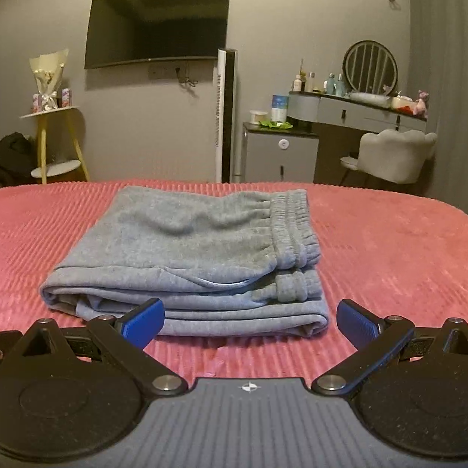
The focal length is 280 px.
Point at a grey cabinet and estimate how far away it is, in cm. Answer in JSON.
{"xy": [280, 150], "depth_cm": 158.5}
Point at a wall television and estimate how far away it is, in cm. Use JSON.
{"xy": [157, 25], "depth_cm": 144.3}
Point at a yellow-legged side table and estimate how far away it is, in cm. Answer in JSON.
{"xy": [56, 169], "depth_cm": 165.0}
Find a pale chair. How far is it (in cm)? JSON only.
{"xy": [392, 154], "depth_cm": 138.7}
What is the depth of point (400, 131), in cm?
160.5
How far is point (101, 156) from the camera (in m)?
1.916
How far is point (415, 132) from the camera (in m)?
1.315
